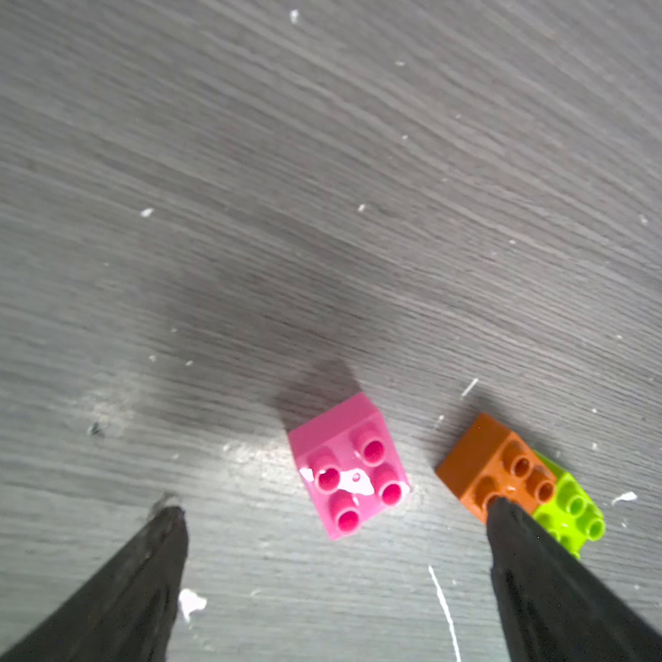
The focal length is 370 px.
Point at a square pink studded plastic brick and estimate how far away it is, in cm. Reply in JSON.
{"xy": [347, 460], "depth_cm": 11.7}
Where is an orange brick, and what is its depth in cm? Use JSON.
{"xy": [491, 467], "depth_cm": 13.4}
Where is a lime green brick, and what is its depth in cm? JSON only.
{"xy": [572, 518], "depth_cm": 14.9}
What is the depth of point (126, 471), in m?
0.119
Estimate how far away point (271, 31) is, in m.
0.113
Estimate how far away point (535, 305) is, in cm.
15.2
